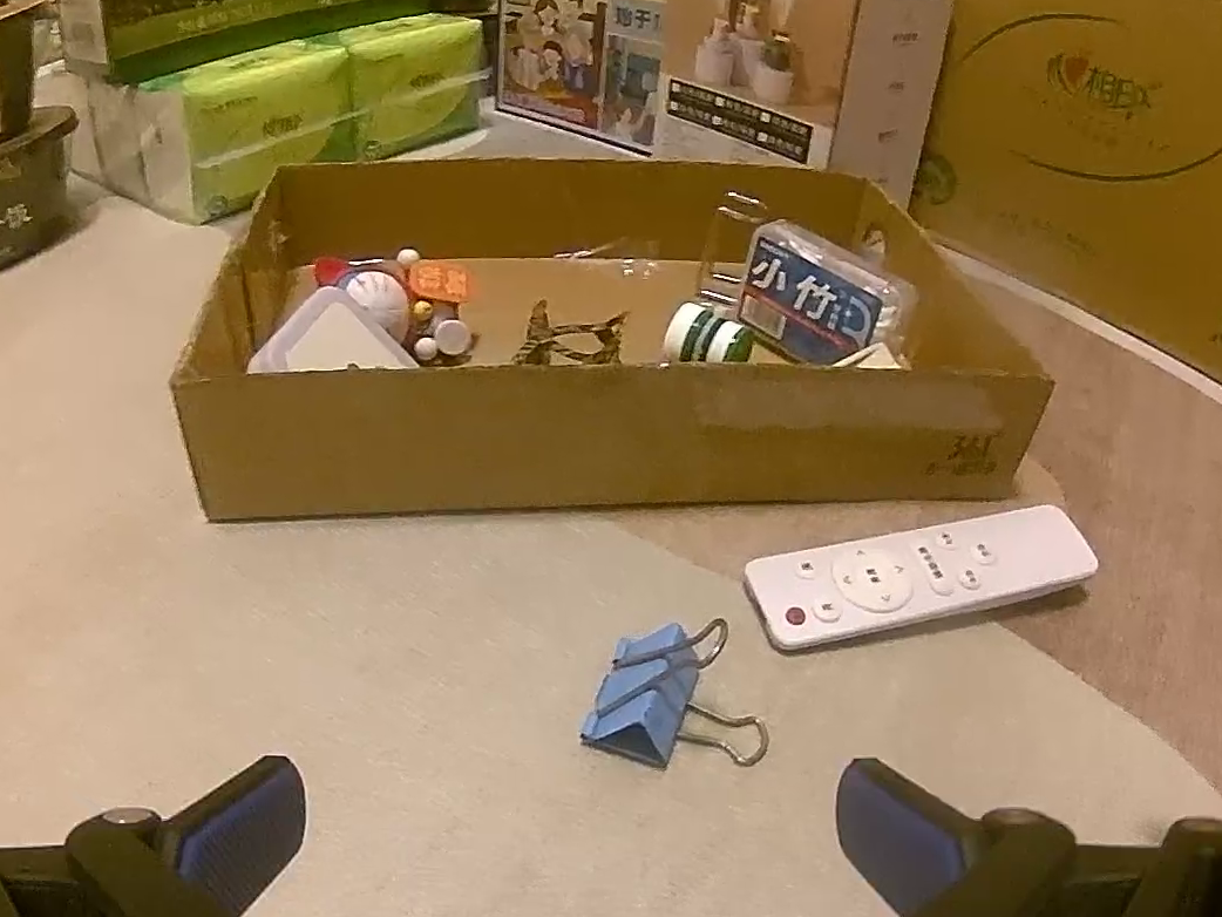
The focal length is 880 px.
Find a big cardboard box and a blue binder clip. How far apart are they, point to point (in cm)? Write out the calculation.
Big cardboard box: at (488, 433), depth ≈ 29.9 cm
Blue binder clip: at (644, 698), depth ≈ 25.3 cm
Difference across the image ≈ 9.8 cm
Depth difference = 29.9 − 25.3 = 4.6 cm
Straight-line distance = √(difference across the image² + depth difference²) = √(9.8² + 4.6²) = 10.8 cm
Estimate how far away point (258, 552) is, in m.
0.31
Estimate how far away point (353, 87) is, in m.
0.53
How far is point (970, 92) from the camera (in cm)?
48.2
